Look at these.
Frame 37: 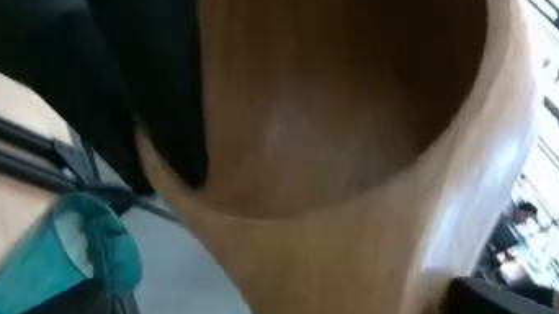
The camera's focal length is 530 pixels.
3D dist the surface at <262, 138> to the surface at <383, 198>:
5.9 centimetres
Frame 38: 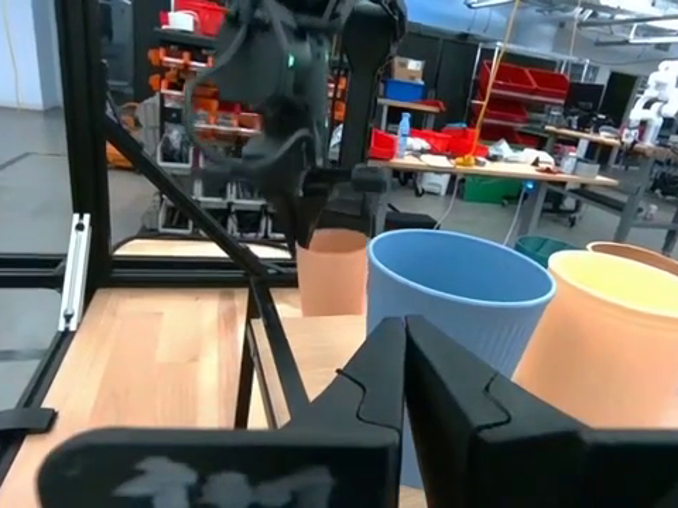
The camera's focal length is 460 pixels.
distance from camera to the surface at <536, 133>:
445.1 centimetres
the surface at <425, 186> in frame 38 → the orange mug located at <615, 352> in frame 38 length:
456.3 centimetres
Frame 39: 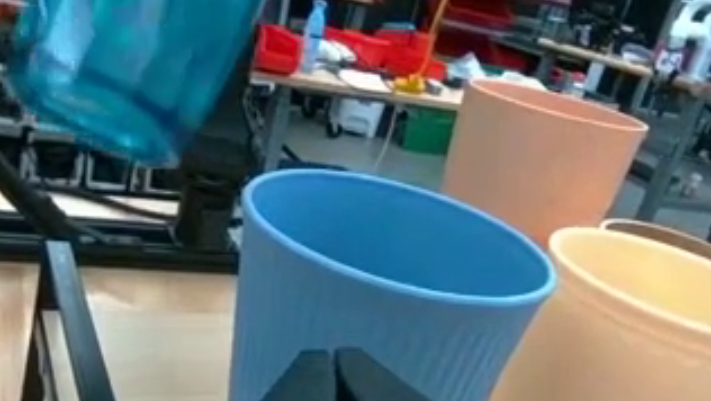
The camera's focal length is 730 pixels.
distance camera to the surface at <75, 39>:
23.1 centimetres
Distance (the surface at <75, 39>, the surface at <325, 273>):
13.2 centimetres
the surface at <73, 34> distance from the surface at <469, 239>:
14.2 centimetres
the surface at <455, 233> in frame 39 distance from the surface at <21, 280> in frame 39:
49.6 centimetres
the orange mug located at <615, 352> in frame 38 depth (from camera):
22.6 centimetres
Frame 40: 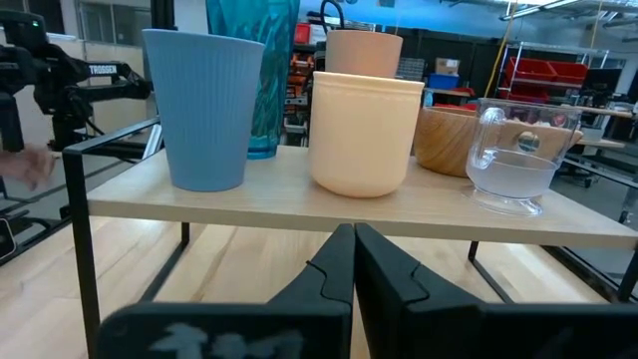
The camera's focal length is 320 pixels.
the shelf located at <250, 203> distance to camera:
22.4 centimetres
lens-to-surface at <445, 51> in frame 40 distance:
454.7 centimetres
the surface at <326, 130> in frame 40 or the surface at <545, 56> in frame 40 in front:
the surface at <326, 130> in frame 40
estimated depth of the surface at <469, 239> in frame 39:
22.0 centimetres
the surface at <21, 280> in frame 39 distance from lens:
59.6 centimetres
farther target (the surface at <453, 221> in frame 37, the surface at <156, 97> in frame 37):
the surface at <156, 97> in frame 37
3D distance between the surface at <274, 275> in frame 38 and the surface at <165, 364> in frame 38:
23.3 centimetres
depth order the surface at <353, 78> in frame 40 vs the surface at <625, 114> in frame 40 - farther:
the surface at <625, 114> in frame 40
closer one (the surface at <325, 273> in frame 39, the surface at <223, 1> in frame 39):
the surface at <325, 273> in frame 39
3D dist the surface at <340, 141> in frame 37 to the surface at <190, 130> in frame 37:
4.7 centimetres
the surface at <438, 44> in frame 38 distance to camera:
476.3 centimetres
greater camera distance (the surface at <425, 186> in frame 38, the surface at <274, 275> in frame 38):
the surface at <425, 186> in frame 38
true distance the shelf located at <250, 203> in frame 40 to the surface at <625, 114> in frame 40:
398.9 centimetres
